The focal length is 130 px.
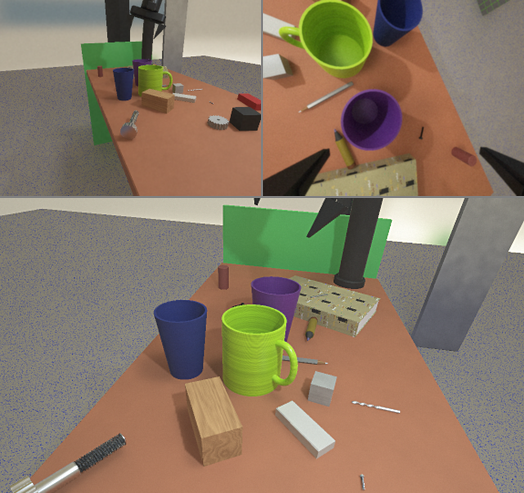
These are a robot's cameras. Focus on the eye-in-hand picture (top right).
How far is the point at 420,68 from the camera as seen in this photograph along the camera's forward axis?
340mm

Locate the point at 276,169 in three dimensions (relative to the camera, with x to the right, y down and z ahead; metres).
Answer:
(-0.219, 0.132, 0.250)

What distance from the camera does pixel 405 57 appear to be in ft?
1.071

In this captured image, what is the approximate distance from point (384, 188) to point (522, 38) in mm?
2057

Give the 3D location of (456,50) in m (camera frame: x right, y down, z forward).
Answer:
(0.568, -0.422, 1.202)

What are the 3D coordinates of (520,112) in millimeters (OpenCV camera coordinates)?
(1411, 156, 1495)

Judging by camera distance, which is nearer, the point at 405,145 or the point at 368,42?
the point at 368,42

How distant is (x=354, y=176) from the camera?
261 millimetres

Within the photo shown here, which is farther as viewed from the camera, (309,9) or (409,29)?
(409,29)

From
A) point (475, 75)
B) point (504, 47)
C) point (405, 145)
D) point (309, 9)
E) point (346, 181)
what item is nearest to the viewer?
point (309, 9)

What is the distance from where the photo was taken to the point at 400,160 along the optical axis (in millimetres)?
305

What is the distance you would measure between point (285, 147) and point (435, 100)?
0.344m

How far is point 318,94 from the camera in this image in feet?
0.884

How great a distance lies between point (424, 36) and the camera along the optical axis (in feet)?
3.592

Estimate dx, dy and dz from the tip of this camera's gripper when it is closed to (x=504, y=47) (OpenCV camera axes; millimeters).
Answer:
(1142, -558, 1298)

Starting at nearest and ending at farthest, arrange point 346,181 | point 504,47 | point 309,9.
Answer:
point 309,9
point 346,181
point 504,47

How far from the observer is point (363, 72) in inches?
11.65

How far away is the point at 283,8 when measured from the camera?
0.248m

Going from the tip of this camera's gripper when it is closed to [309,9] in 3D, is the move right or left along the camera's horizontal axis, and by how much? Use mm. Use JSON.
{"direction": "left", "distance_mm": 114}

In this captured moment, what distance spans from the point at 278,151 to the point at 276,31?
216 mm

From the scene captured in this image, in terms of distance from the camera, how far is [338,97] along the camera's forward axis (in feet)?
0.922

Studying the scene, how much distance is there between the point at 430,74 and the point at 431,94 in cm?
5.2

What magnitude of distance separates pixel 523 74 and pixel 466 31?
2.954 feet

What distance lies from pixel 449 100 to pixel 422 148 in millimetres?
150

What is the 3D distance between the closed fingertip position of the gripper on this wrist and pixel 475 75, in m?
1.437

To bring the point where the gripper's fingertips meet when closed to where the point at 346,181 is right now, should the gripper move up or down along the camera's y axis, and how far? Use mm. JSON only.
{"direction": "down", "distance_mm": 123}

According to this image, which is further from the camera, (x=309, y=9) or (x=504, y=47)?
(x=504, y=47)
